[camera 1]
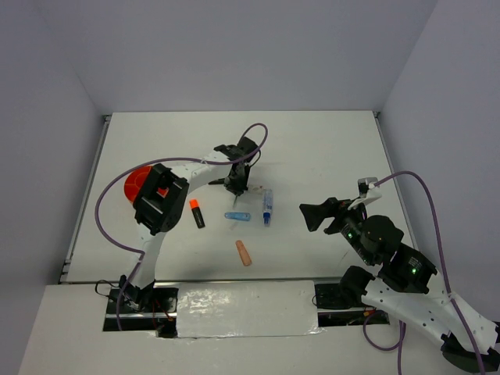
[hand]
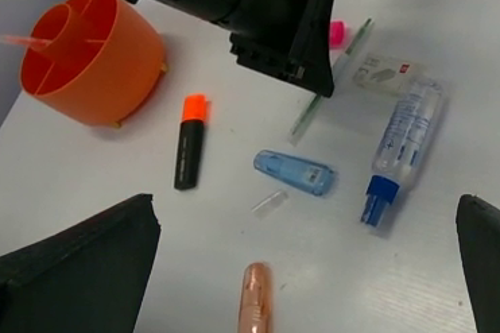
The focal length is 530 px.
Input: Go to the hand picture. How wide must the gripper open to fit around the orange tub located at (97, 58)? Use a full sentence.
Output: The true width of the orange tub located at (97, 58) is 14.8 cm.
